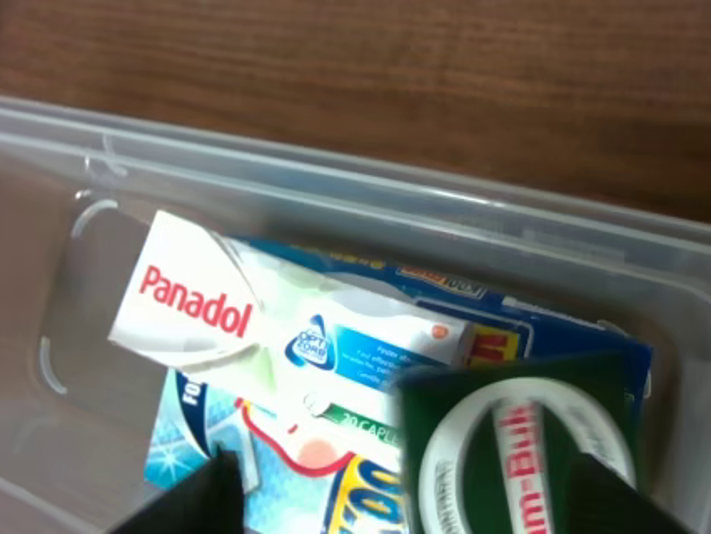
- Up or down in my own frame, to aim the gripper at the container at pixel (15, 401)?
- down
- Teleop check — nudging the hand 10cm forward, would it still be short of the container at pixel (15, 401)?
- yes
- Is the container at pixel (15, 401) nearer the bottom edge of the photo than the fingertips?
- no
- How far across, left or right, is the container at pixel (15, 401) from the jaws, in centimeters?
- left: 20.5cm
